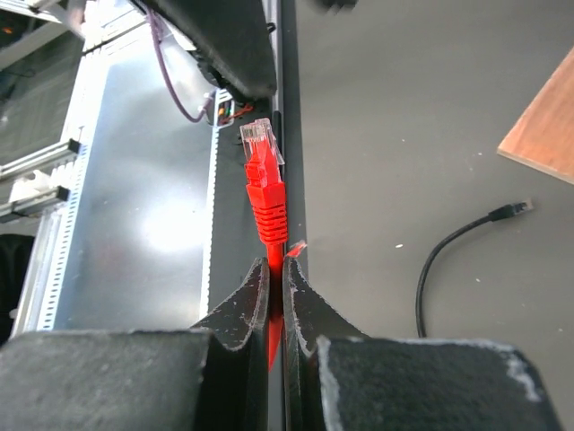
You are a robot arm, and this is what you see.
### Please determine how far apart point (41, 43) and point (287, 134) are.
Options: 1.426 m | 2.976 m
2.976 m

### Give the 3D distance separating point (302, 207) and point (476, 199).
Options: 0.460 m | 0.218 m
0.218 m

### Need depth of point (404, 134) from the camera.
Options: 0.316 m | 0.670 m | 0.460 m
0.460 m

### Depth-wise, point (130, 199) or point (41, 43): which comes first?
Options: point (130, 199) | point (41, 43)
point (130, 199)

